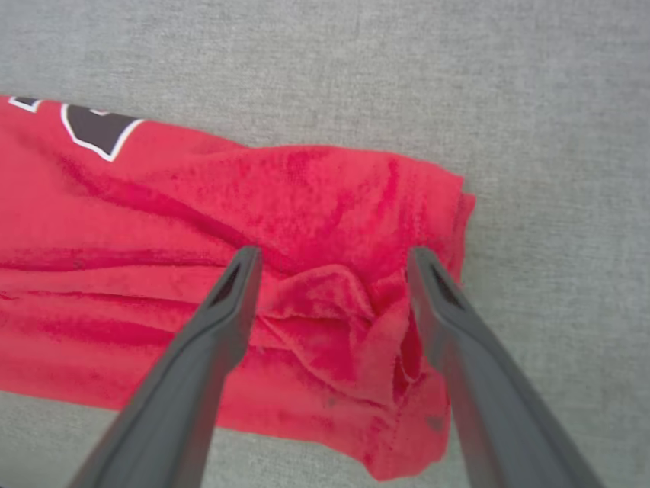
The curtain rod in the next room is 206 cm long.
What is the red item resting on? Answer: A grey, fabric-like surface
Which is farther out, the surface at (68, 269) or the surface at (268, 207)? Answer: the surface at (68, 269)
What is the Euclidean distance between the garment at pixel (109, 216) and the surface at (68, 269) (centimeters)? A rough figure will do. Answer: 3cm
how far apart the surface at (142, 306) and the surface at (398, 114)
I need it in centimeters. A rough figure will do. Answer: 14cm
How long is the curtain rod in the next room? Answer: 206 cm
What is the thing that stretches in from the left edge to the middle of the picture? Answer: It is a piece of folded, wrinkled red fabric, possibly a garment.
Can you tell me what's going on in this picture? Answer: Two dark gripper fingers reach over a crumpled red cloth with a black-and-white print, lying on a grey surface.
